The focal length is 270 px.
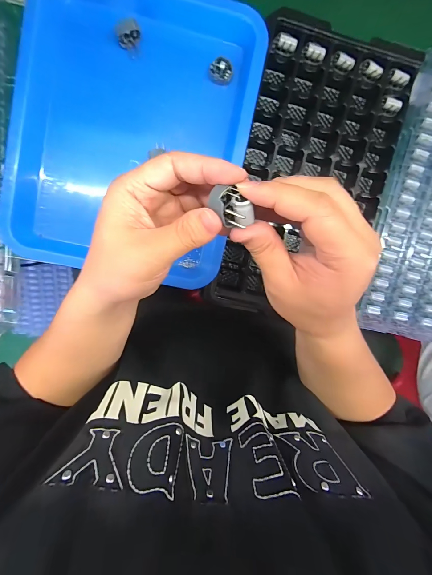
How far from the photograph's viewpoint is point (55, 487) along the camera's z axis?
0.596 ft

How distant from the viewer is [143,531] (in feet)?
0.566

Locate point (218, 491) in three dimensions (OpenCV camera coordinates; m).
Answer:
(0.001, 0.153, 0.216)

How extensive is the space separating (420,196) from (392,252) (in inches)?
3.22

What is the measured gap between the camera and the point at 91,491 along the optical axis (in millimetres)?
184

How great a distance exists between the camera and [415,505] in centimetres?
22.9

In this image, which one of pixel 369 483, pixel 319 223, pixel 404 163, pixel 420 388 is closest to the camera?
pixel 319 223

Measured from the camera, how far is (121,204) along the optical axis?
17.5 centimetres

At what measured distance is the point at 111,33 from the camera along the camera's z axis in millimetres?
295

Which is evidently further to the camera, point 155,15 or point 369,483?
point 155,15

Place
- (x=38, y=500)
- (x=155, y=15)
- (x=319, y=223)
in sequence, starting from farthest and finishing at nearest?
(x=155, y=15), (x=38, y=500), (x=319, y=223)

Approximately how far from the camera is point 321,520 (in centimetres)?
20.2

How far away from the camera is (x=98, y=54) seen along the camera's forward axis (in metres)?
0.302

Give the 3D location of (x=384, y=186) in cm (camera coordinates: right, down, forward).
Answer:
(21.9, -13.4, 34.4)

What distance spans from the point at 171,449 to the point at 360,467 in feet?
0.562

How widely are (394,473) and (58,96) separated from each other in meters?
0.530

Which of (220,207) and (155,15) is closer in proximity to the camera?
(220,207)

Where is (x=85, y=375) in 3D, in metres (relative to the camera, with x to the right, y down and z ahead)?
(-0.137, 0.090, 0.289)

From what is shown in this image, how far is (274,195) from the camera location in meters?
0.154

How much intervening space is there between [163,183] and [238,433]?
0.227 meters

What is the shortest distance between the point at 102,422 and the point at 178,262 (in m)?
0.204

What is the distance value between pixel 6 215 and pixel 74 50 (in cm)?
20.7
